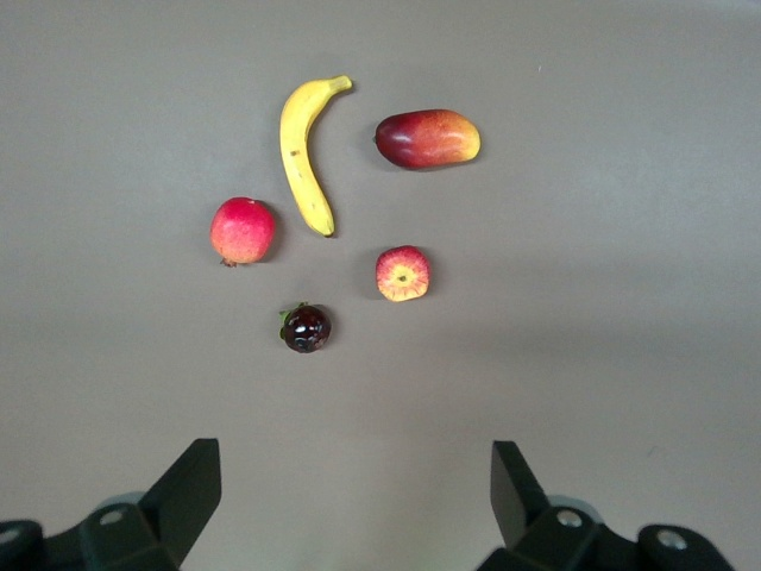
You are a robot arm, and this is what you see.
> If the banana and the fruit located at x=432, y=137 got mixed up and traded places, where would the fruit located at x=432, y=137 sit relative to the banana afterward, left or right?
left
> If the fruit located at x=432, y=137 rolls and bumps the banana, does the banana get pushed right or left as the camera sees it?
left
